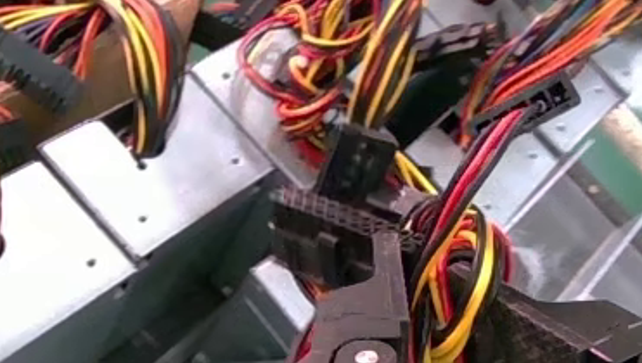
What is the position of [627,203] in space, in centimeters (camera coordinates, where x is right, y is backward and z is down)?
(26.8, -64.9, 1.9)

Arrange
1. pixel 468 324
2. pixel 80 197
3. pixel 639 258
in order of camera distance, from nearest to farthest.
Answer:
pixel 468 324
pixel 80 197
pixel 639 258

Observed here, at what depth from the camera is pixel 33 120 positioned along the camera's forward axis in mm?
356

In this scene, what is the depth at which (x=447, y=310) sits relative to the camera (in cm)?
15.1

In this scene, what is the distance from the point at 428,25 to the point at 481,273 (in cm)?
32.4

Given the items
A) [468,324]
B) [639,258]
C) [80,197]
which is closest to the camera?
[468,324]

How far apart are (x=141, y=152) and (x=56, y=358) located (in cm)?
9.7

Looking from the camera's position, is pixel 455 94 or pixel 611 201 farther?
pixel 611 201

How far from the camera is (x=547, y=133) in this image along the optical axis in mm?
437

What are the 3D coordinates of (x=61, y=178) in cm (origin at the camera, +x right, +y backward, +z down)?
(-10.8, -32.1, 0.0)

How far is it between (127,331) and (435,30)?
0.803 feet

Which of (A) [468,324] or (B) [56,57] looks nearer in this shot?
(A) [468,324]

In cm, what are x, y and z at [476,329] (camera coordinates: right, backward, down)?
(3.1, -14.8, 3.0)

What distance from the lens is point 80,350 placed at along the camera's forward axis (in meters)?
0.349

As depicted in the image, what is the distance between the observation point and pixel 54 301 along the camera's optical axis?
0.293 m

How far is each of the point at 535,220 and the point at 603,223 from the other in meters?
0.068

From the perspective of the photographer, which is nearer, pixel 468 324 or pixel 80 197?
pixel 468 324

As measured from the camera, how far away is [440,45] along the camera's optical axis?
0.398 meters

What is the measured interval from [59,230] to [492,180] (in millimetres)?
221

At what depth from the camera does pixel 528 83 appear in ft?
1.213

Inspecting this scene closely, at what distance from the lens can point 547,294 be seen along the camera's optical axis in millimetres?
566

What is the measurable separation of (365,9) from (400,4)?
43 millimetres

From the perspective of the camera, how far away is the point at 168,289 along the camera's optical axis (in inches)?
15.52
